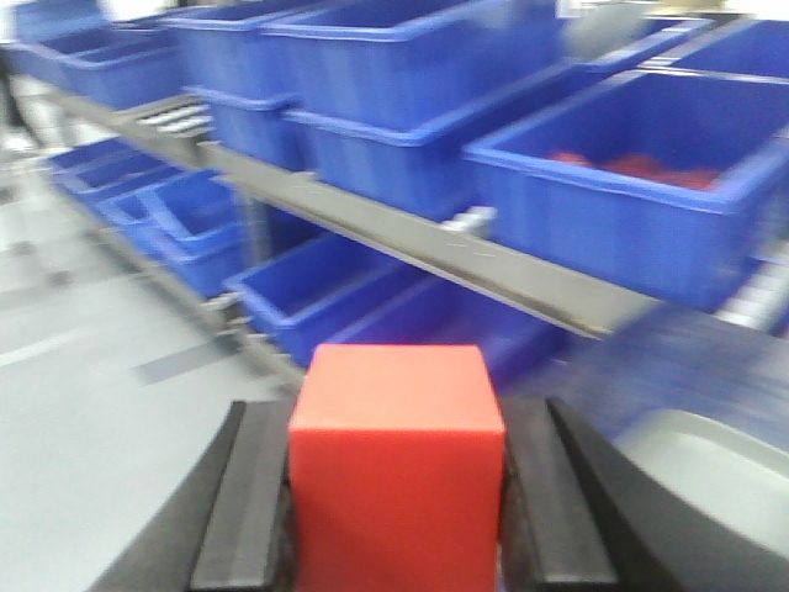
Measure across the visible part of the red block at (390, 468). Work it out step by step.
True span: about 3.3 cm
Edge pixels: (290, 468), (502, 468)
Span in pixels = 502 - 290 = 212 px
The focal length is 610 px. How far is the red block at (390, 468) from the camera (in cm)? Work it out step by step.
Depth = focal length * true span / span in pixels = 610 * 3.3 / 212 = 9.5 cm
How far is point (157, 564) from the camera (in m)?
0.075
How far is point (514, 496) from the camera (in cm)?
9.3
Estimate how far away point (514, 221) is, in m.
0.905
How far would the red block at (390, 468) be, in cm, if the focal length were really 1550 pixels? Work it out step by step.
Depth = focal length * true span / span in pixels = 1550 * 3.3 / 212 = 24.1 cm
